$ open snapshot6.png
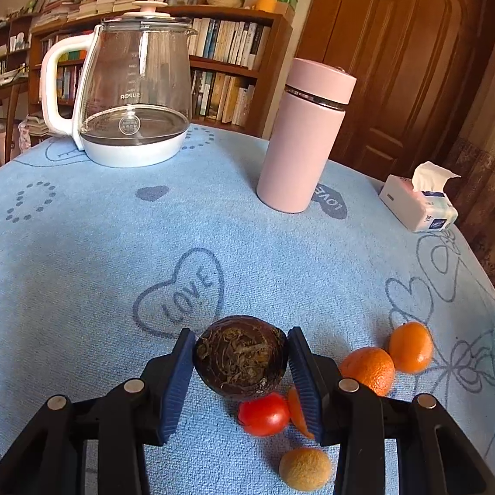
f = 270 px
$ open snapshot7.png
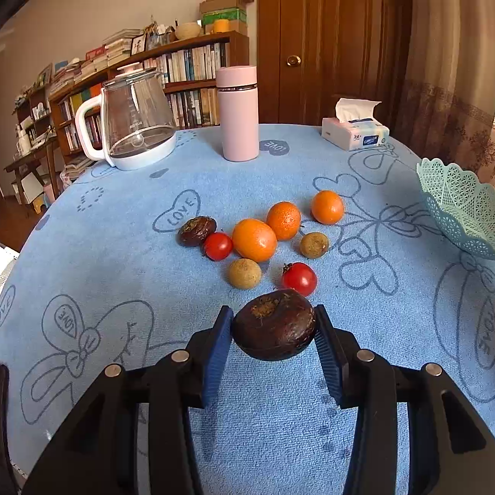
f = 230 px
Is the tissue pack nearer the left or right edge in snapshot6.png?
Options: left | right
right
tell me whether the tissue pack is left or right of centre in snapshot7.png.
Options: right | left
right
